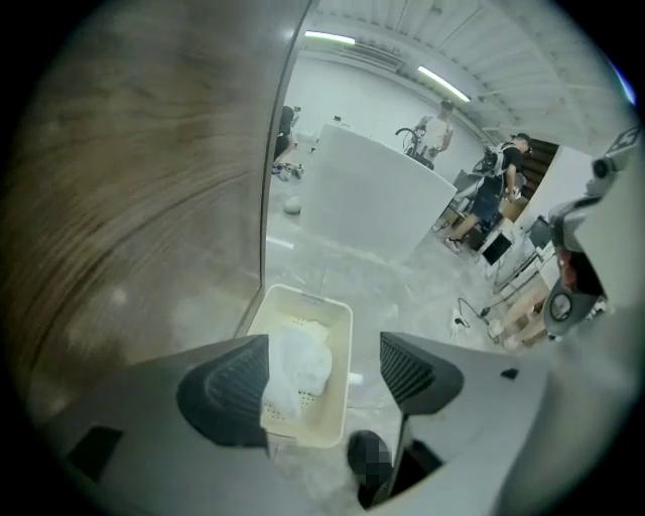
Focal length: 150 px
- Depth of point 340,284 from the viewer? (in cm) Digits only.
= 71.7
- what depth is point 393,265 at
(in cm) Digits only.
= 98.4
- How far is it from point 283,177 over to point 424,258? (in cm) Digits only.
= 158.5
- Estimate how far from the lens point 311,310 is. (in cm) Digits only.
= 48.4
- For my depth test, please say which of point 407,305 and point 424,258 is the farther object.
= point 424,258
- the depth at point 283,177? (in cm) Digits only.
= 144.6
